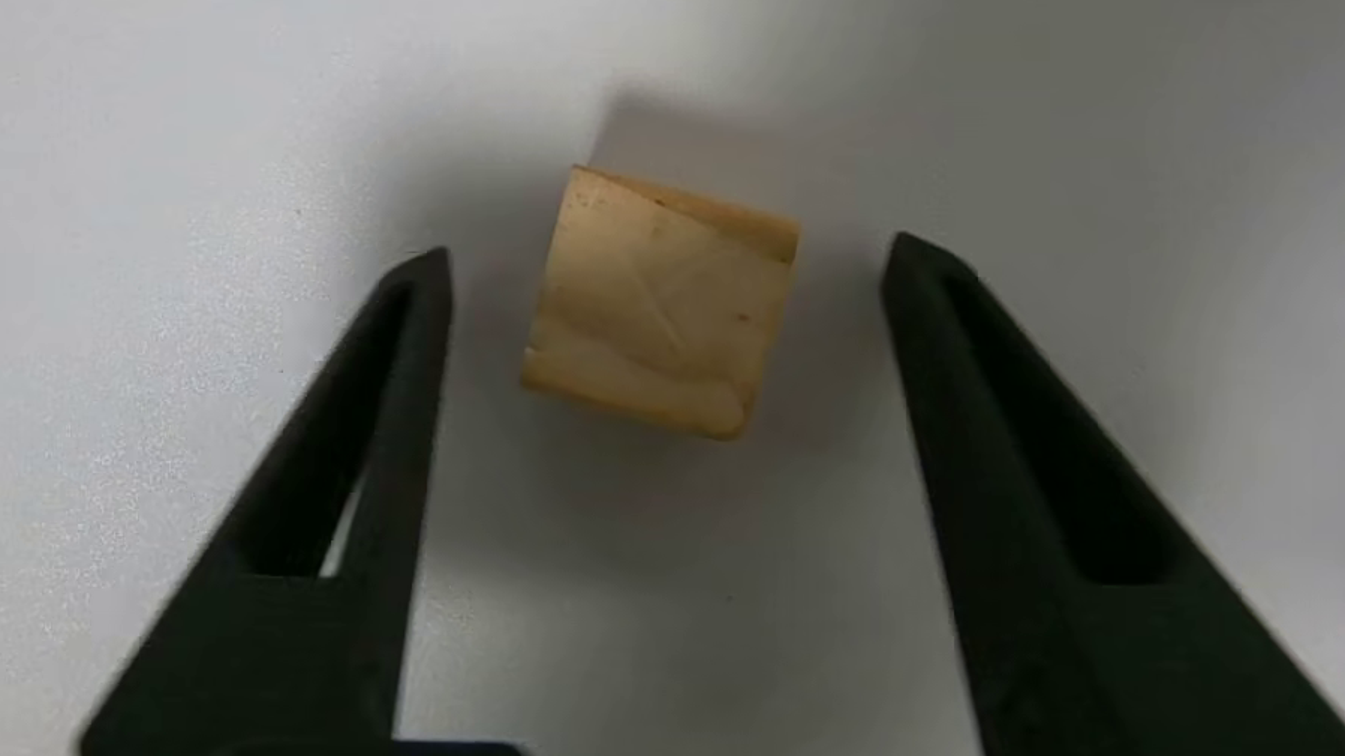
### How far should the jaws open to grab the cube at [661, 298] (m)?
0.026 m

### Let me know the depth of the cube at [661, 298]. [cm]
10.4 cm

